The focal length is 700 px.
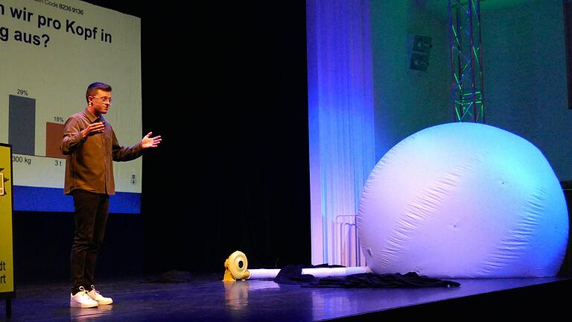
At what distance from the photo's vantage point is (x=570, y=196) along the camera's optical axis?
7289 mm

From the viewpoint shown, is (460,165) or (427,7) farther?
(427,7)

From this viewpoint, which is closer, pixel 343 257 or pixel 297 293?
pixel 297 293

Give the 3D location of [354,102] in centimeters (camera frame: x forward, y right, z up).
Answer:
(854, 84, 71)

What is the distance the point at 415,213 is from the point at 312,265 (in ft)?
6.58

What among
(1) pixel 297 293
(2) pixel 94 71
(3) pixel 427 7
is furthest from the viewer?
(3) pixel 427 7

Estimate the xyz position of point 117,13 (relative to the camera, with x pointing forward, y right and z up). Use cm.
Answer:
(774, -186, 162)

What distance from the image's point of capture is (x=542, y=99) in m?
10.6

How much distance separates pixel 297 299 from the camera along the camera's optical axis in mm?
4328

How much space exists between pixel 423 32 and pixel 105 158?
26.0ft

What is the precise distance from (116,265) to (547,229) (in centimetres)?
462

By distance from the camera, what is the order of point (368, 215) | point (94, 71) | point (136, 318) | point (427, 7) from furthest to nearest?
1. point (427, 7)
2. point (94, 71)
3. point (368, 215)
4. point (136, 318)

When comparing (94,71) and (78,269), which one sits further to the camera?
(94,71)

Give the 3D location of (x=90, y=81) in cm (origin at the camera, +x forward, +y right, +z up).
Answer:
(737, -205, 83)

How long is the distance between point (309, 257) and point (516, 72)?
494 centimetres

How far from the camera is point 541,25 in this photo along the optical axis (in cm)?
1072

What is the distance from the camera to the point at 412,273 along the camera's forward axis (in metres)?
5.48

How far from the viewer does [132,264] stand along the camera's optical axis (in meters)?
8.06

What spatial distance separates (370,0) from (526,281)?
532 cm

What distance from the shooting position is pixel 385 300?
411cm

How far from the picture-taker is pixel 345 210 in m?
8.27

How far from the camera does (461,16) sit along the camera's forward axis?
10.8 m

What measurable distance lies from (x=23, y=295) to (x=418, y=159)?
10.8 ft
